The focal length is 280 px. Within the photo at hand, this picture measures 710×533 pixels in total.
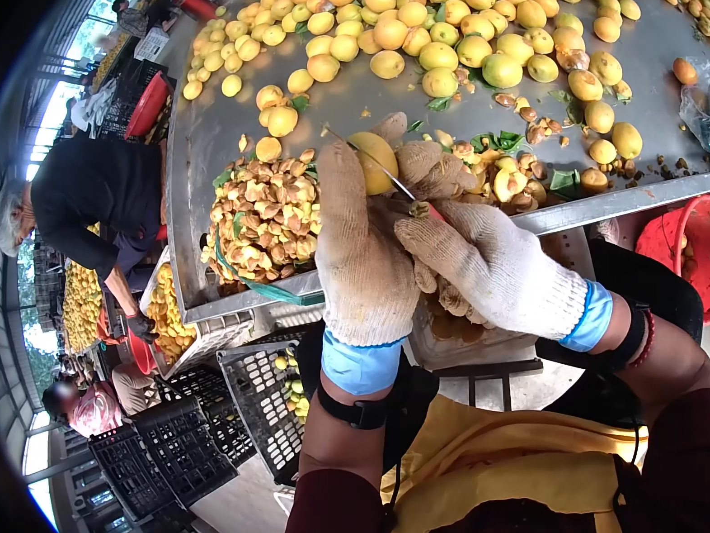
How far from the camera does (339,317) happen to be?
0.188 metres

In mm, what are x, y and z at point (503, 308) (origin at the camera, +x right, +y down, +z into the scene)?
(90, 26, 152)

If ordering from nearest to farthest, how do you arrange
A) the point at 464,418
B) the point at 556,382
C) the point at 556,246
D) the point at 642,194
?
the point at 642,194 < the point at 464,418 < the point at 556,246 < the point at 556,382

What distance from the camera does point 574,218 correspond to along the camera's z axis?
0.216 m

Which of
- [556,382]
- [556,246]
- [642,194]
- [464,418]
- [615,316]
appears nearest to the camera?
[615,316]

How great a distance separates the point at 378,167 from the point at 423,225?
0.144 feet

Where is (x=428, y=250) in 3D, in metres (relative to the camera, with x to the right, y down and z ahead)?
(0.043, -0.009, 0.162)

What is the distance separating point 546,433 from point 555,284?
9.51 inches

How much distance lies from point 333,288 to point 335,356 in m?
0.062

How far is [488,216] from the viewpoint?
0.161 metres

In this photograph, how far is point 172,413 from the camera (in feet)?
2.339

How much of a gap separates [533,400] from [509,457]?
0.543 meters

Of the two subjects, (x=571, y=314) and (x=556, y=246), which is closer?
(x=571, y=314)

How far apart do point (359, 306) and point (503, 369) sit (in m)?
0.638

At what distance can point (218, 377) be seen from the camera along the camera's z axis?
1176 millimetres

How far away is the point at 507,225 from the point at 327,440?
244 mm

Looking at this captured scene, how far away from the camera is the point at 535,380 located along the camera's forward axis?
0.633m

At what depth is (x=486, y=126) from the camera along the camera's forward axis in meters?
0.300

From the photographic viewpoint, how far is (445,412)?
0.349 metres

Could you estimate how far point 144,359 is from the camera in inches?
44.89

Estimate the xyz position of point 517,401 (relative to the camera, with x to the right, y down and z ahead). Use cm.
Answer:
(47.0, 40.8, 65.3)

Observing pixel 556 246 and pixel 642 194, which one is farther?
pixel 556 246

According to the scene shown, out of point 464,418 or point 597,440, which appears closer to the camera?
point 597,440
